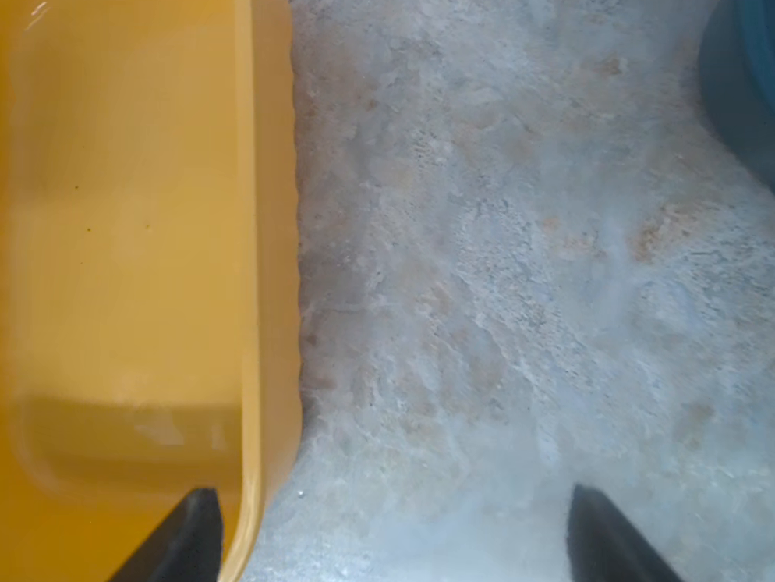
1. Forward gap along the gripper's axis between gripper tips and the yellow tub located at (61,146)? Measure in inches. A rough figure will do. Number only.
7
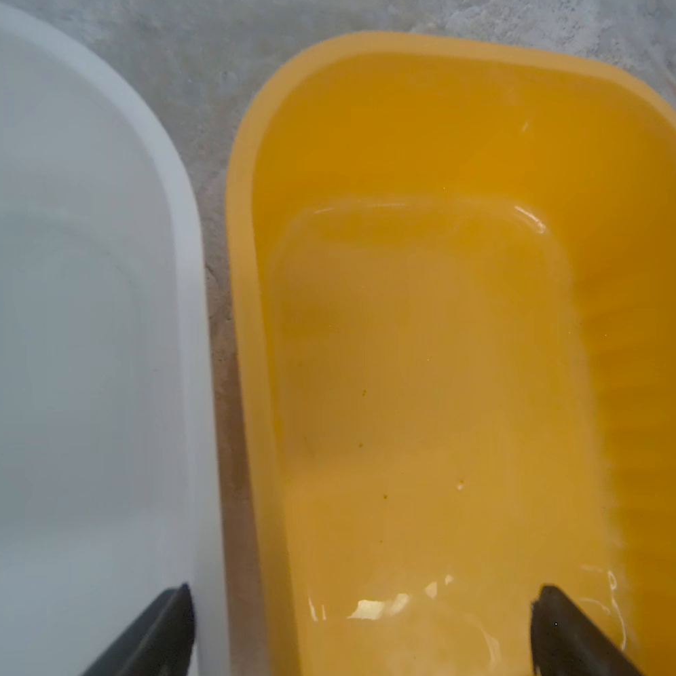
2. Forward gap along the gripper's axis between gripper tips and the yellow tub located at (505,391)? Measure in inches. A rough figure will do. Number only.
4
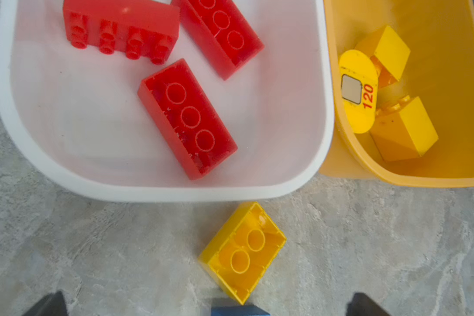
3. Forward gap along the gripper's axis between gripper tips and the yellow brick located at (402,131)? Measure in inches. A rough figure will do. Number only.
6
